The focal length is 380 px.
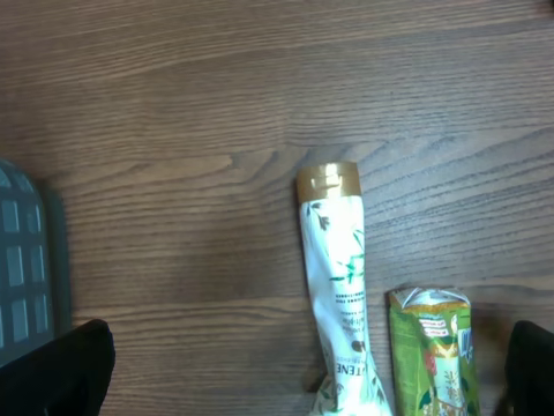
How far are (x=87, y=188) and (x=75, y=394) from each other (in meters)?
0.29

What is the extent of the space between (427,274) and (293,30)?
0.778 ft

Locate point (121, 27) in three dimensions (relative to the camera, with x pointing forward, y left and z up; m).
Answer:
(0.350, 0.141, 0.164)

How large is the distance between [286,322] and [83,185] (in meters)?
0.22

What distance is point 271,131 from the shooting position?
0.32 m

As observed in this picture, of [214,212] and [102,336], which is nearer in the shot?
[102,336]

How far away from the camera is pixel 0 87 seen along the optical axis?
362 mm

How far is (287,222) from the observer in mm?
316

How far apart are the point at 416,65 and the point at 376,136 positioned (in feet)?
0.23

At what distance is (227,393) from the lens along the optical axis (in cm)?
31.3

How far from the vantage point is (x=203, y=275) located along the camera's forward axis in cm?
32.3

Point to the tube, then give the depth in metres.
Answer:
(338, 288), 0.258 metres

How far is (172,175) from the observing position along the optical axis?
1.092ft

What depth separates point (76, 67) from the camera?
1.158 feet

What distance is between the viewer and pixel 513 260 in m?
0.29

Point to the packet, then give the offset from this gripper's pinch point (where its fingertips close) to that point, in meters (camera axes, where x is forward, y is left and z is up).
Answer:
[429, 354], offset (0.161, -0.102, -0.069)

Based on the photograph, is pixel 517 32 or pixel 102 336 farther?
pixel 517 32

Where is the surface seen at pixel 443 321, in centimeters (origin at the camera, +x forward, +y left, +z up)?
(25.8, -11.9, -8.1)

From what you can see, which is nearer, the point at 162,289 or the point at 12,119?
the point at 162,289
